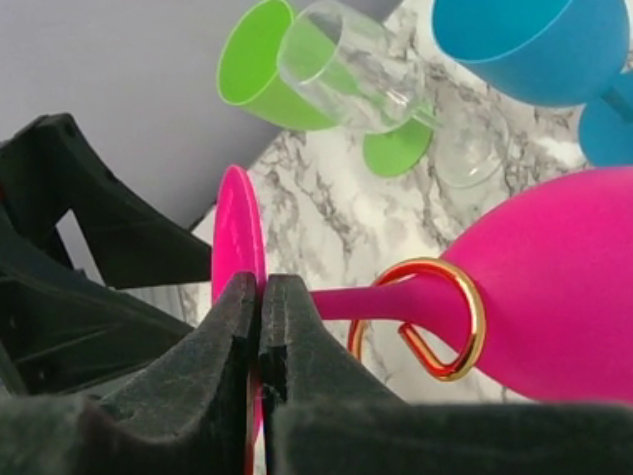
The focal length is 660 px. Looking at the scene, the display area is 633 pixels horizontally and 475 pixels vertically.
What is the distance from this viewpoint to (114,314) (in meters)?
0.282

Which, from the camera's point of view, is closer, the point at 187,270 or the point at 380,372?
the point at 187,270

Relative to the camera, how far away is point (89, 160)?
33.5cm

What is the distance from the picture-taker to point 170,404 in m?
0.078

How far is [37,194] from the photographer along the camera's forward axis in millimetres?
321

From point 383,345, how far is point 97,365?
272mm

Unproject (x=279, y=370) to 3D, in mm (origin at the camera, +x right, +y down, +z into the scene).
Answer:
(-5, 18, 90)

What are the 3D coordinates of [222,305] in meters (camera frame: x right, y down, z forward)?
(-0.017, 0.012, 0.120)

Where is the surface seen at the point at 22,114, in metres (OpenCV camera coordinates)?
(-0.290, -0.121, 0.630)

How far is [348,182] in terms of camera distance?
598 mm

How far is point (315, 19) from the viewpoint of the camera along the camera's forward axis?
1.335 feet

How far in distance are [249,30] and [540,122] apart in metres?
0.225

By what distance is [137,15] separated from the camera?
591 millimetres

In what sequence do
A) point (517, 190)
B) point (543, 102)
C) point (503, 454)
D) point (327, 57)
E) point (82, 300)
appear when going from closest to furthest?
point (503, 454)
point (82, 300)
point (543, 102)
point (327, 57)
point (517, 190)

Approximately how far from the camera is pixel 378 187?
0.571 metres

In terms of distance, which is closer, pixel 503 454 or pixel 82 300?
pixel 503 454

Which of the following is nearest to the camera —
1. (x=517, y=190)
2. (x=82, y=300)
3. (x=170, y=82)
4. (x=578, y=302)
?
(x=578, y=302)

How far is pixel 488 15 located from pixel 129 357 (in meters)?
0.260

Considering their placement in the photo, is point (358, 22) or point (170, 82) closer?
point (358, 22)

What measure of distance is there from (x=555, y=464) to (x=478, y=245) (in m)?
0.162

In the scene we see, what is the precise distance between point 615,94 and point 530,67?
4.60 inches

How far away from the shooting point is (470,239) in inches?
7.78

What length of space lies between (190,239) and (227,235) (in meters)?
0.168
